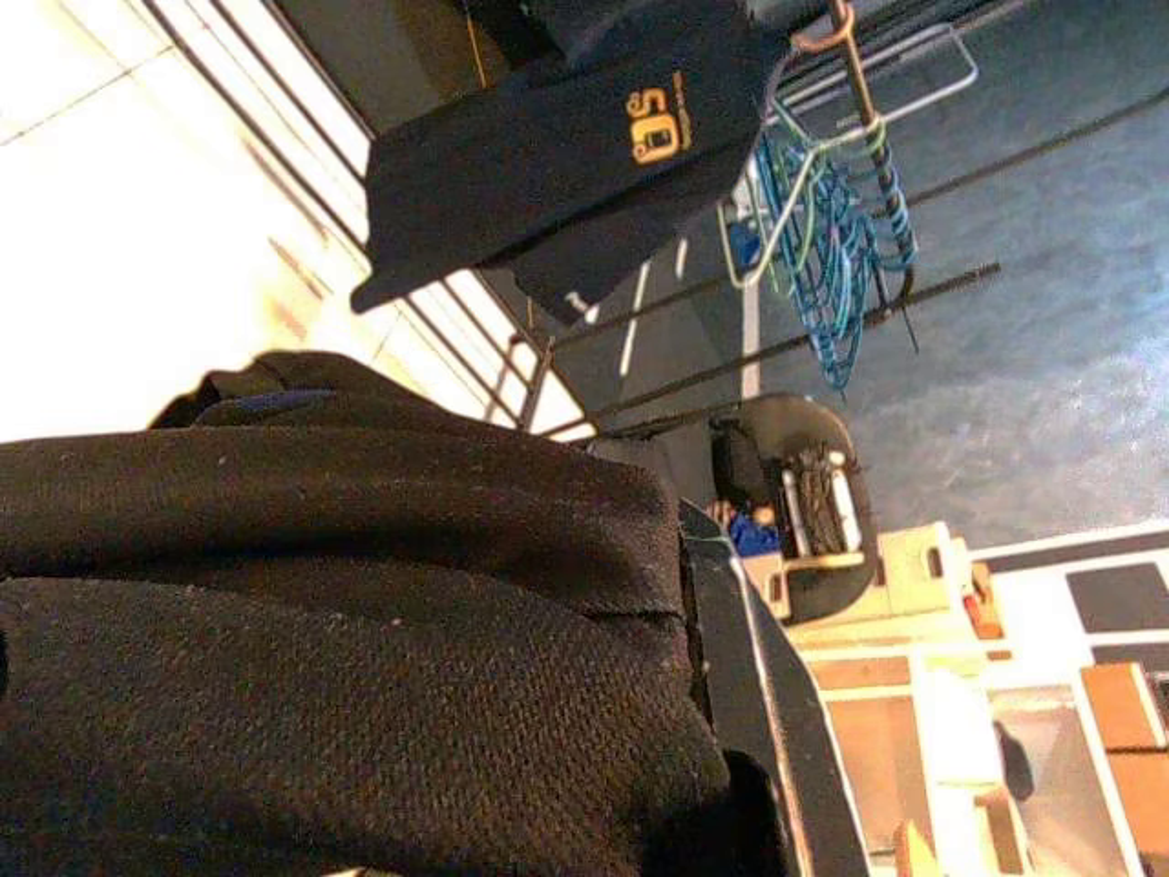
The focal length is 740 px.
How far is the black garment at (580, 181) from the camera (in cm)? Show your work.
True span ≈ 30.0 cm
Edge pixels: (499, 85), (644, 257)
Apparent span = √((644 − 499)² + (257 − 85)²) = 225 px
Depth = focal length × true span ÷ apparent span = 740 × 30.0 ÷ 225 = 98.7 cm
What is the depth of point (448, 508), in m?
0.081
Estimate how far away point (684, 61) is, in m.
0.894
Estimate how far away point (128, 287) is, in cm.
90.1
